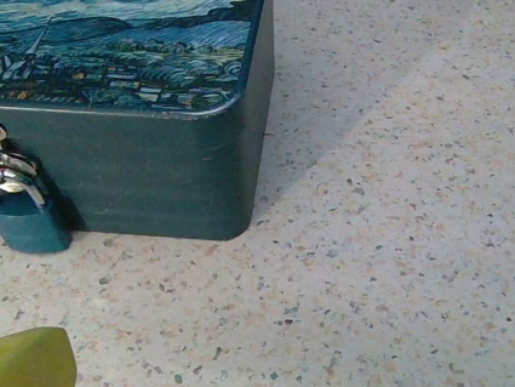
- From the viewpoint of someone looking back toward the camera, is the lid on their left or right?
- Right
- If a hook dragged the lid horizontally until it lined up with the picture's centre, would it move left or right?
- Right
- Suppose you trimmed away the right half of the picture. Would most of the starry-night tin box at (110, 41) remain?
- Yes
- Which way does the padlock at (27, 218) travel if it's shoved outward, away from the photo's middle, left or right?
- Left
- Once the photo is flipped left to right, which side of the frame holds the padlock, right or left?
- Right
- Turn the image a quarter turn counterclockwise. Which of the padlock or the lid would then be further left?
- The lid
